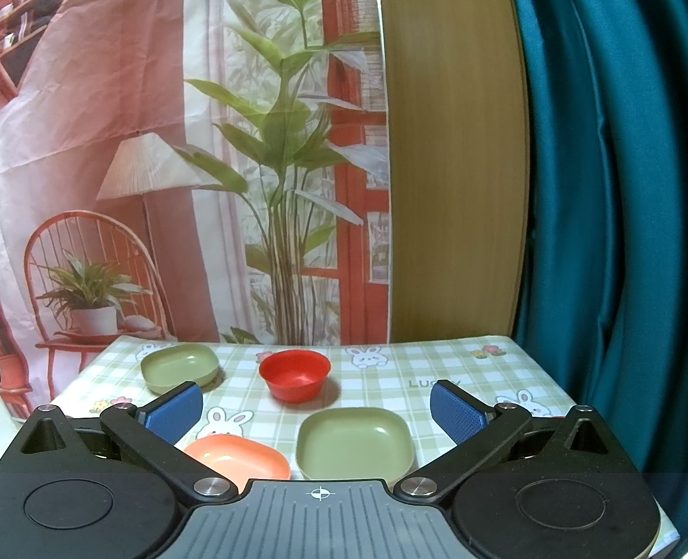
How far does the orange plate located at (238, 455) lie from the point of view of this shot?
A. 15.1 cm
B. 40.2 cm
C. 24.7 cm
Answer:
B
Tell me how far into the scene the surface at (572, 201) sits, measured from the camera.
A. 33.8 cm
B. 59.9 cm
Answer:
B
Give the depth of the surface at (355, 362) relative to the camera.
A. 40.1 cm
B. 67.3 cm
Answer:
B
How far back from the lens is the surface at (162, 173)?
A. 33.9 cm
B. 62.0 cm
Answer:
B
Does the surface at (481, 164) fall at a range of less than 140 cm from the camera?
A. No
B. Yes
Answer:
B
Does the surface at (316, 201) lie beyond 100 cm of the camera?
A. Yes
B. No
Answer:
B
